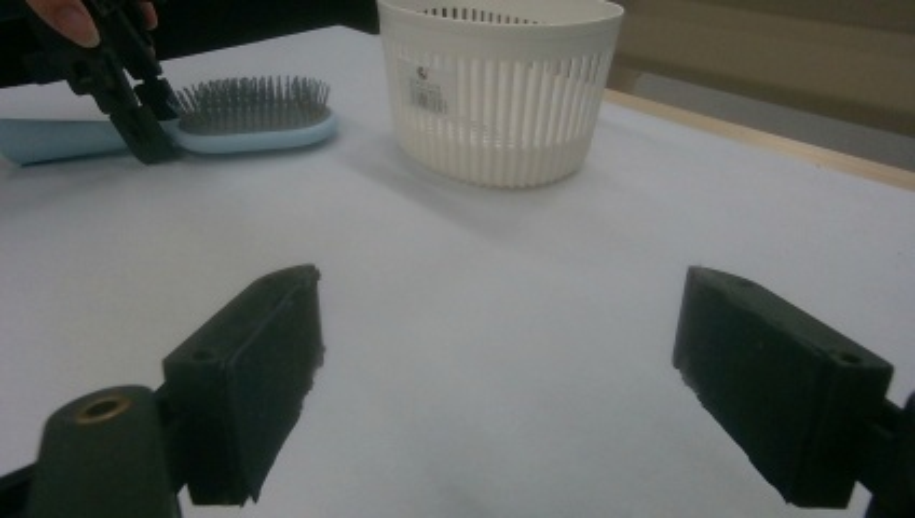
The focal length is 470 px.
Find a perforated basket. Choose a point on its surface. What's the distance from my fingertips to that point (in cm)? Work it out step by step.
Where the fingertips would meet: pixel (494, 285), depth ≈ 11.2 cm
Perforated basket: pixel (497, 63), depth ≈ 26.1 cm
Forward = object depth − fingertip depth = 26.1 − 11.2 = 14.9 cm
Right of the fingertips ≈ 1.4 cm
Down from the fingertips ≈ -11.5 cm
Straight-line distance = √(forward² + right² + down²) = √(14.9² + 1.4² + (-11.5)²) = 18.9 cm
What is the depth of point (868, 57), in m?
1.27
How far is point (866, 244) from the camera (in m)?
0.28
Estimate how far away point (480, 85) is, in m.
0.27
